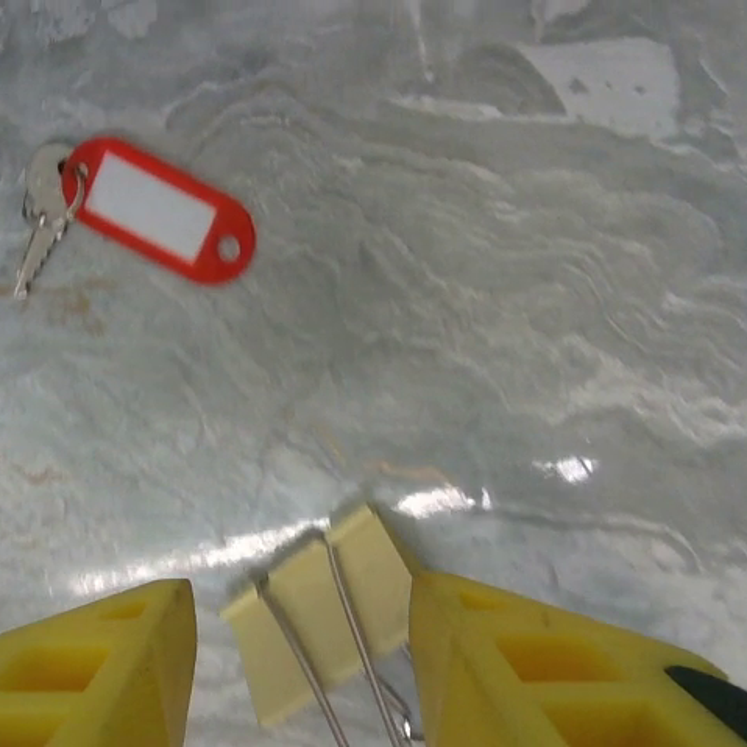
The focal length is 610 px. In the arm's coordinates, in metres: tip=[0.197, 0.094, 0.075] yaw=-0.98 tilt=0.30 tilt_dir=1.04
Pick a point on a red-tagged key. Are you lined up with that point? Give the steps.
Red-tagged key: at (144, 203)
Spot straight below the gripper: (335, 471)
Offset right in the image ≈ -0.045 m
Offset up in the image ≈ 0.068 m
Image right, in the arm's axes = (cos(yaw), sin(yaw)) = (cos(-0.98), sin(-0.98)) = (0.557, -0.830)
Image up, in the arm's axes = (-sin(yaw), cos(yaw)) = (0.830, 0.557)
Move = offset right × image right + offset up × image up = -0.045 × (0.557, -0.830) + 0.068 × (0.830, 0.557) = (0.031, 0.075) m
Goal = tip + move = (0.197, 0.094) + (0.031, 0.075) = (0.228, 0.169) m
Distance to move = √(0.031² + 0.075²) = 0.081 m
Lined up (within 0.02 m)? 0.081 ≥ 0.02, so no
